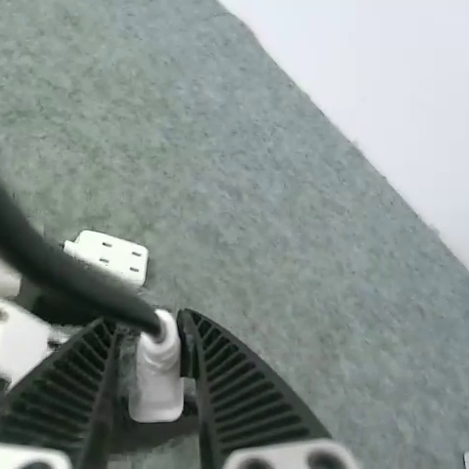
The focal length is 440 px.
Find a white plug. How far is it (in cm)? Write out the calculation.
Position in the image: (156, 376)
Opposite edges: (135, 365), (180, 367)
Apparent size = sqrt((180 - 135)**2 + (367 - 365)**2) = 45 px
Real size ~ 1.2 cm
Distance = focal length * real size / apparent size = 440 * 1.2 / 45 = 11.7 cm
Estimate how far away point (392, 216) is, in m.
0.43
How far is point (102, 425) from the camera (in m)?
0.09
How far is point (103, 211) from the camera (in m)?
0.33
